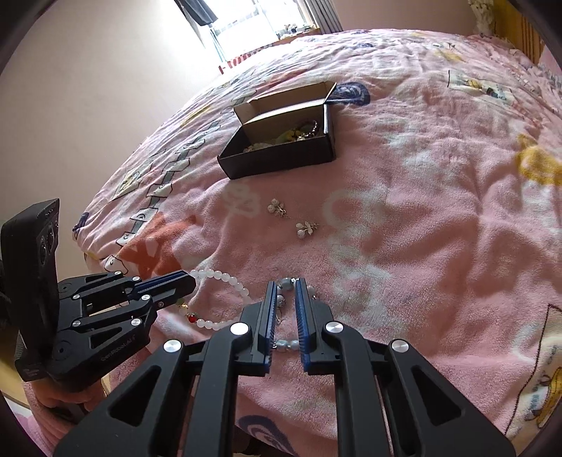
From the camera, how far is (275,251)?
209 millimetres

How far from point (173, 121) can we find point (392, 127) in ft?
2.528

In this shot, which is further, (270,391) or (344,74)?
(344,74)

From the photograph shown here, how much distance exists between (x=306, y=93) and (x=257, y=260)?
13.38 inches

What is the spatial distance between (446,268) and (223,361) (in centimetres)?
16.1

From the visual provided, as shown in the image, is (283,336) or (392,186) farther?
(392,186)

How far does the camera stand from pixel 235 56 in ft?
6.054

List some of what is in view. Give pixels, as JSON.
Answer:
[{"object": "window", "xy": [266, 21]}, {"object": "blue bracelet", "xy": [285, 344]}]

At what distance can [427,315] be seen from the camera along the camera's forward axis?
12.0 centimetres

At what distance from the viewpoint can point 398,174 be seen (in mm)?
197

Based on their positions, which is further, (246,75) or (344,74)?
(246,75)

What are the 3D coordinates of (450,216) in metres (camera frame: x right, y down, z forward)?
(0.145, -0.014, 0.146)

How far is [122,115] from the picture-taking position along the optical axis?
1.143m

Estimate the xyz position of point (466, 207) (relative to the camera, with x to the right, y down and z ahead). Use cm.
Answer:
(16.8, -2.2, 14.5)

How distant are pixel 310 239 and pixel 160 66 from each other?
84.37 inches

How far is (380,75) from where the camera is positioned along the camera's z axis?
0.342m

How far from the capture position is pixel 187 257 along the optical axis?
0.244 metres

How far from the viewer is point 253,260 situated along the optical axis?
212 millimetres
